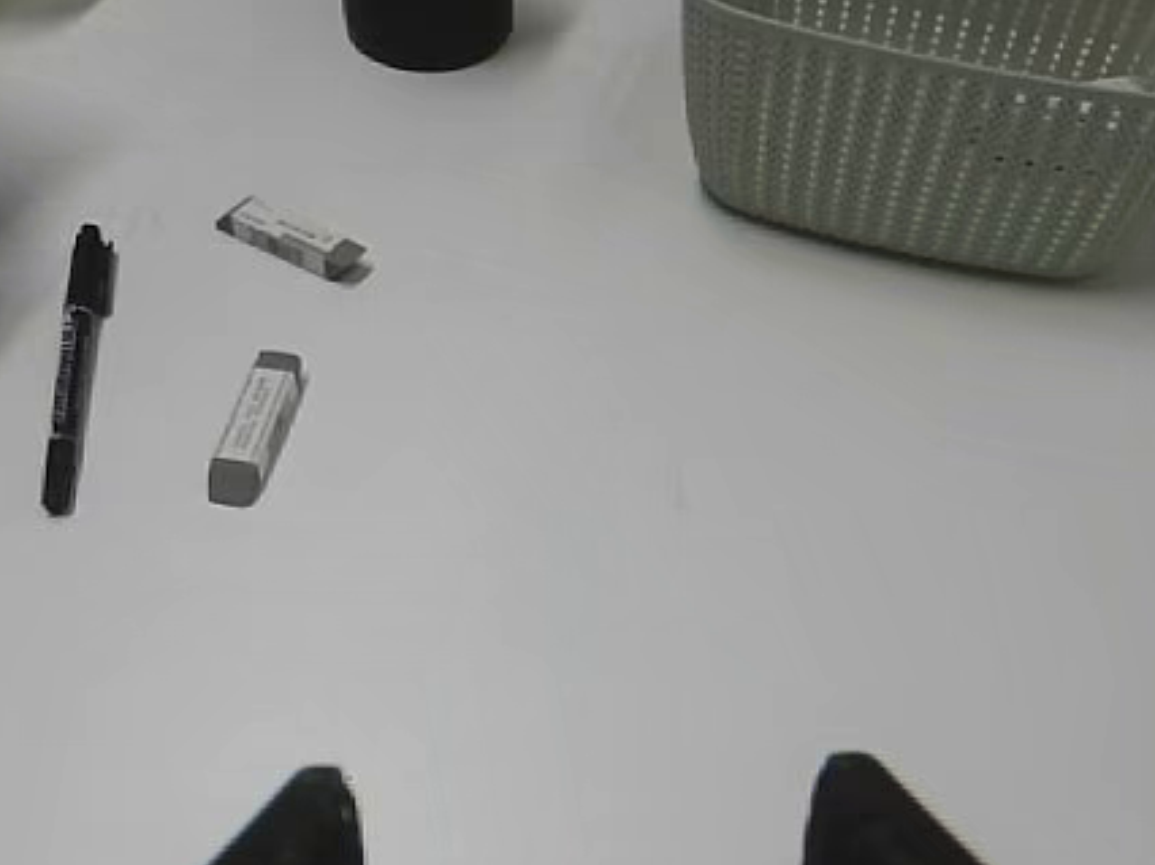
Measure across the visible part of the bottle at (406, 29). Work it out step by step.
Actual span ≈ 7.1 cm
Edge pixels: (348, 29), (511, 29)
Apparent span = 511 − 348 = 163 px
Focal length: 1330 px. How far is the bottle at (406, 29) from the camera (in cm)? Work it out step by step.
Depth = focal length × actual span / apparent span = 1330 × 7.1 / 163 = 57.9 cm
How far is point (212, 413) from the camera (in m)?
0.454
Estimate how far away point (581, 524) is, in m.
0.430
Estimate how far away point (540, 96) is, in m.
0.577
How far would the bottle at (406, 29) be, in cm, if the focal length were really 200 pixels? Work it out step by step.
Depth = focal length × actual span / apparent span = 200 × 7.1 / 163 = 8.7 cm
